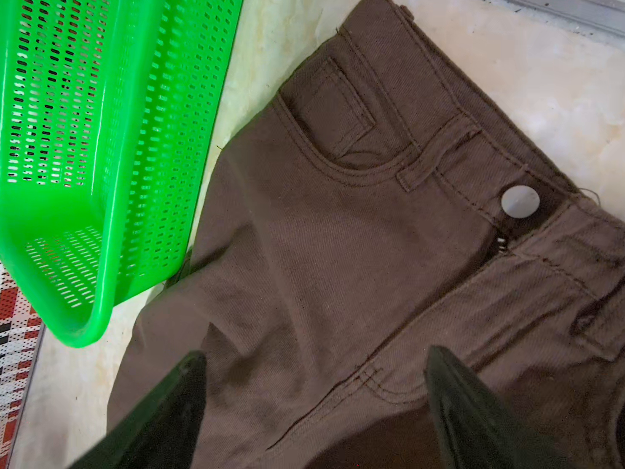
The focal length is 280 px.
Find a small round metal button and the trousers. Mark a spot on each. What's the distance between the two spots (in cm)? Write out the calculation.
Small round metal button: at (520, 198), depth: about 16.0 cm
Trousers: at (366, 255), depth: about 19.7 cm
Gap in the image plane: about 8.7 cm
Depth gap = 19.7 - 16.0 = 3.7 cm
Distance = sqrt(gap in the image plane^2 + depth gap^2) = sqrt(8.7^2 + 3.7^2) = 9.5 cm
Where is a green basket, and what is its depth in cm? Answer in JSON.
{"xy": [113, 38], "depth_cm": 35.0}
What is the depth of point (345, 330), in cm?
20.5
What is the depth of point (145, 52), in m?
0.183
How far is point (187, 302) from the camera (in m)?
0.269
